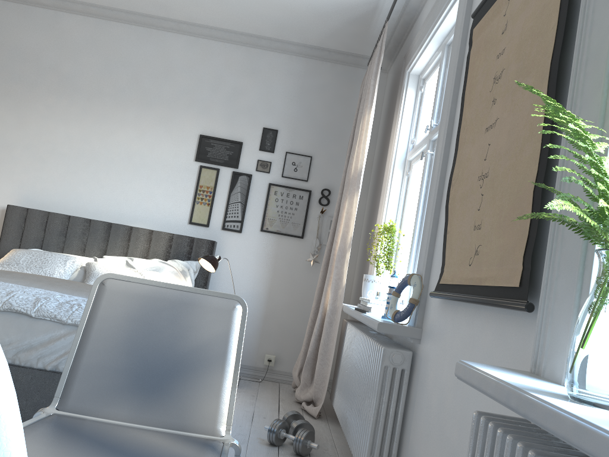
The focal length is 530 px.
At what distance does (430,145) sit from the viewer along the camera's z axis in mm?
2940

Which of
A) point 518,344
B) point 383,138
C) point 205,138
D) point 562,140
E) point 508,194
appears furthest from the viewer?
point 205,138

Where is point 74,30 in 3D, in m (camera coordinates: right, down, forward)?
(-1.95, -1.77, 4.48)

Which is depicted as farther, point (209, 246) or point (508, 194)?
point (209, 246)

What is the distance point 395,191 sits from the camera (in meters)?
3.48

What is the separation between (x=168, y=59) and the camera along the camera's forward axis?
4.50 metres

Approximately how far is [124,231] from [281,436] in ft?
7.48

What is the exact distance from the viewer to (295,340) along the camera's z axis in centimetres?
439

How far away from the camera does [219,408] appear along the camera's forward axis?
4.41ft

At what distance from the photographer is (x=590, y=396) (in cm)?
83

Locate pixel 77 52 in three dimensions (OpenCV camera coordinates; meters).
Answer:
(-1.92, -1.58, 4.47)

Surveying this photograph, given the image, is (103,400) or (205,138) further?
(205,138)

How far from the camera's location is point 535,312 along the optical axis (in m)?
1.26

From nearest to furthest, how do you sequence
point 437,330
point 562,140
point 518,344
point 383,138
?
1. point 562,140
2. point 518,344
3. point 437,330
4. point 383,138

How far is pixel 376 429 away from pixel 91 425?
4.29ft

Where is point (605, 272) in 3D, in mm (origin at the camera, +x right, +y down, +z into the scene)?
(495, 56, 868)

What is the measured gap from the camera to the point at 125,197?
4404 mm

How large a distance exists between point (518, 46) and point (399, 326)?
3.74 ft

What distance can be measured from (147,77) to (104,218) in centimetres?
125

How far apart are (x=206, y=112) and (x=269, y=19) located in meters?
0.93

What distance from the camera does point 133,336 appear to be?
1.38m

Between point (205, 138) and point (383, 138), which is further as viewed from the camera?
point (205, 138)

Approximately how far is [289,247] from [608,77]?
3.45 metres
